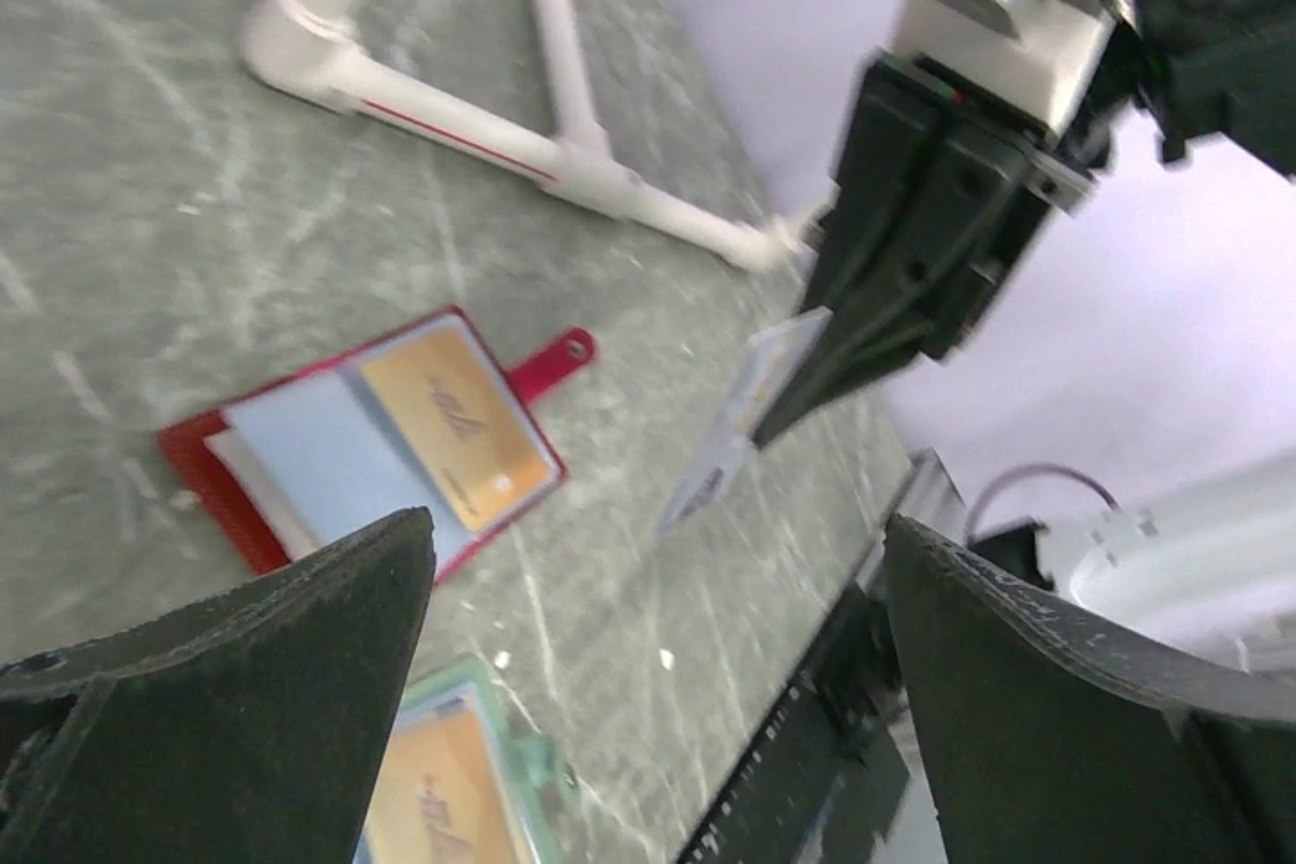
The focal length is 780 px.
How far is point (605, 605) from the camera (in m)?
0.40
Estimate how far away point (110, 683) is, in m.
0.07
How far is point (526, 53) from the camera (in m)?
0.52
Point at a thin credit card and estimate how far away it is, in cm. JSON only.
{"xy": [438, 386], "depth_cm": 35.0}
